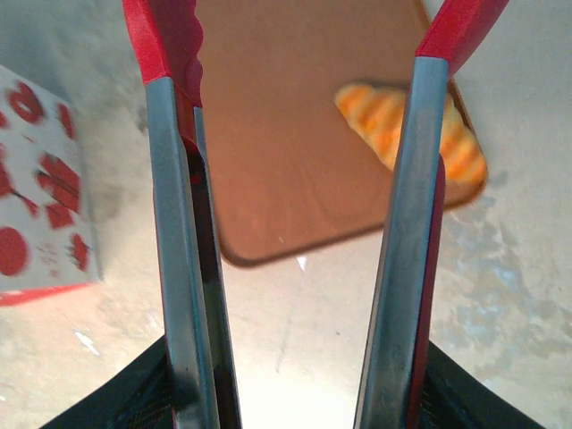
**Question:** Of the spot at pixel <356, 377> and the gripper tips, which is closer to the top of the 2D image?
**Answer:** The gripper tips are nearer the top of the 2D image than the spot at pixel <356, 377>.

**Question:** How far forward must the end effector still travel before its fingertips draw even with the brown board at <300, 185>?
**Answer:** Looks like 25.5 centimetres.

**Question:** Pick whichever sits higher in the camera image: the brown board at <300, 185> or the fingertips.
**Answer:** In the camera image, the brown board at <300, 185> appears higher than the fingertips.

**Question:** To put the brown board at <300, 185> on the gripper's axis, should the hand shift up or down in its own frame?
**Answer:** Shift down.

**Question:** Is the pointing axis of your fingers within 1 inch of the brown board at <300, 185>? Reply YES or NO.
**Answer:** NO

